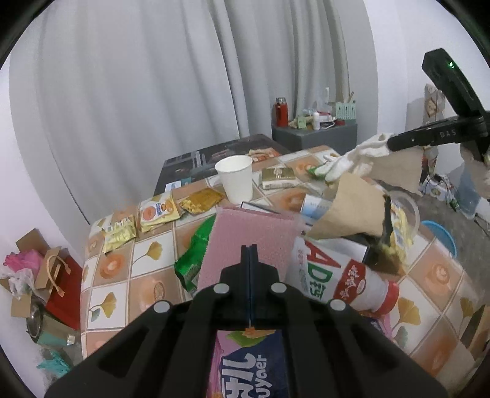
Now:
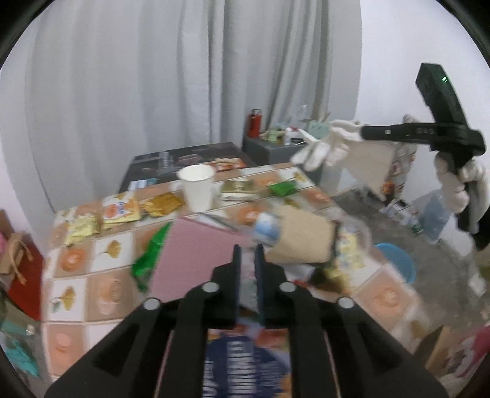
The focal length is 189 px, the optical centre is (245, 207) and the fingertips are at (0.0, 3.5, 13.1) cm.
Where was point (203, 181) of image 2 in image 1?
[241, 171]
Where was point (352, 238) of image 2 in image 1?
[401, 214]
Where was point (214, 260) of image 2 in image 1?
[263, 248]
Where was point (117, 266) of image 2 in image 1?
[159, 267]
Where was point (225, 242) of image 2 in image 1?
[274, 228]
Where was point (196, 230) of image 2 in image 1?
[241, 220]
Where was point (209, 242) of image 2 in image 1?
[256, 231]
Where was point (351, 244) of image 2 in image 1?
[401, 219]
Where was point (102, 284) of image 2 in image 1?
[144, 287]
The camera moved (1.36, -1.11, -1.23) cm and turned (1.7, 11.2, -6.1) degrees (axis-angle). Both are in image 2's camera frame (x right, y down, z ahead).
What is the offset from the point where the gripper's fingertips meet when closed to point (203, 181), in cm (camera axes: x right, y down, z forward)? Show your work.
Same point in image 1: (241, 171)
Lens distortion: small
Corrected for the turn = (241, 171) rotated by (-1.7, -11.2, 6.1) degrees = (207, 174)
Parallax in y = 174 − 181 = -7 px, too small to triangulate
Depth by eye ≈ 35.5 cm
Right of the camera ≈ -8.1 cm
Down from the camera ≈ -4.9 cm
From the fingertips = (right, down, depth) − fingertips = (-8.1, -4.9, 35.5) − (0.0, 3.5, 13.1) = (-8.1, -8.4, 22.4) cm
Between the fingers? no
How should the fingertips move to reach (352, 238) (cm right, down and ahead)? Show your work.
Same point in image 1: (401, 214)
Lens distortion: too large to triangulate
Depth by eye ≈ 23.3 cm
Right of the camera ≈ 15.2 cm
Down from the camera ≈ 4.5 cm
From the fingertips = (right, down, depth) − fingertips = (15.2, 4.5, 23.3) − (0.0, 3.5, 13.1) = (15.2, 1.0, 10.2) cm
Between the fingers? no
